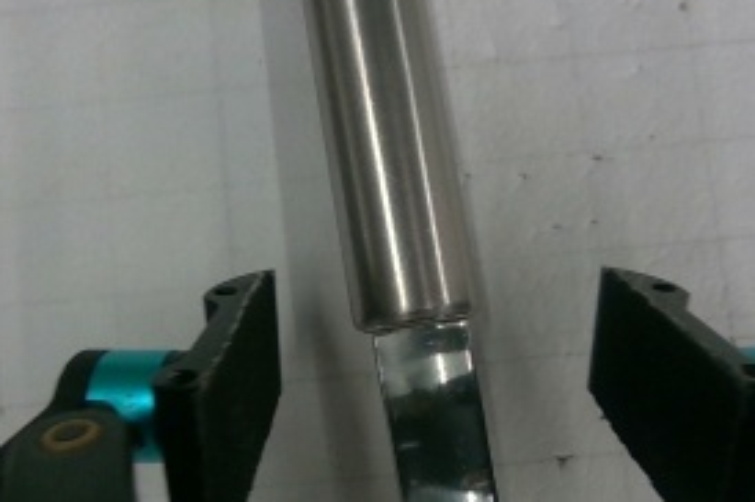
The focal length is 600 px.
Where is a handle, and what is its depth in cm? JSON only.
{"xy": [384, 117], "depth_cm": 10.0}
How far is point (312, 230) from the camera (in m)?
0.117
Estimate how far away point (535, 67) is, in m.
0.119
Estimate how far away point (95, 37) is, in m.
0.119
